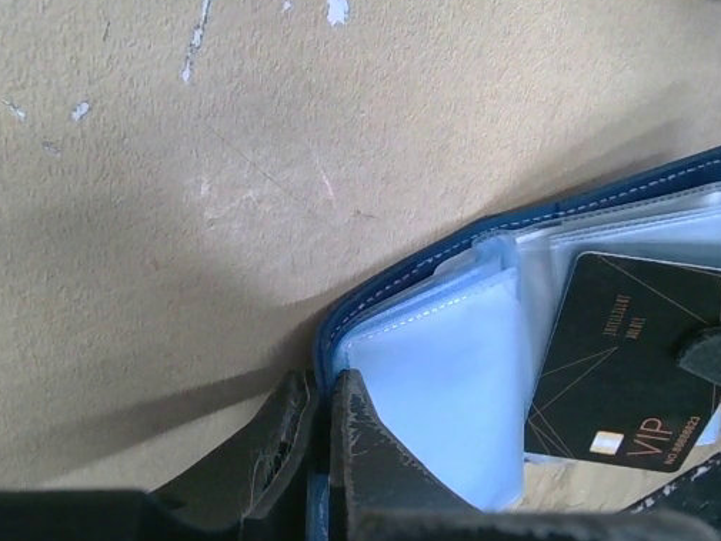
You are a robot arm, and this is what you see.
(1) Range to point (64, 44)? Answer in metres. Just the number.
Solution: 0.101
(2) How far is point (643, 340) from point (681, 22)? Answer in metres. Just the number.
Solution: 0.094
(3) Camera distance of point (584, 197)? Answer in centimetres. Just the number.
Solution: 17.1
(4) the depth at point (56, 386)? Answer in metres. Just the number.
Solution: 0.123
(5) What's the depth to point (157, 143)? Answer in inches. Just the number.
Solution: 4.5
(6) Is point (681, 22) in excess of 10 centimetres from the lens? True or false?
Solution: True
